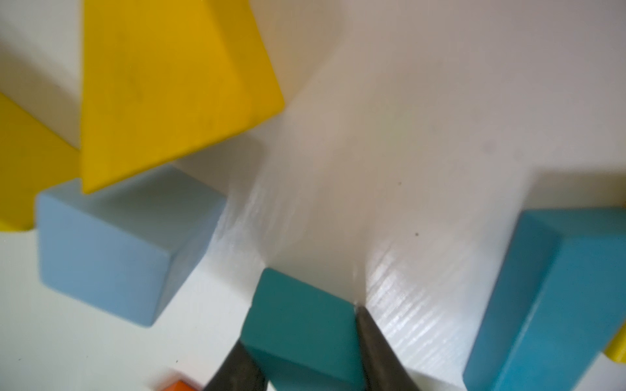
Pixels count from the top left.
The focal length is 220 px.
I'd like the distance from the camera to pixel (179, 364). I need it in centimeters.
The z-distance from the camera to pixel (179, 364) is 12.0 cm.
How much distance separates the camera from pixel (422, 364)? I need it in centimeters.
Pixel (422, 364) sits 10.7 cm from the camera.
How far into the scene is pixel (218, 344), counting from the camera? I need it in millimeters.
Pixel (218, 344) has a depth from the camera of 110 mm.
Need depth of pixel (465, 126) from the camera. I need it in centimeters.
Pixel (465, 126) appears at a camera distance of 6.2 cm.
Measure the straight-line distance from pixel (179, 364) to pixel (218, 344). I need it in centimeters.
Between pixel (179, 364) and pixel (218, 344), the distance is 3.1 cm.
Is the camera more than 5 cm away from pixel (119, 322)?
yes
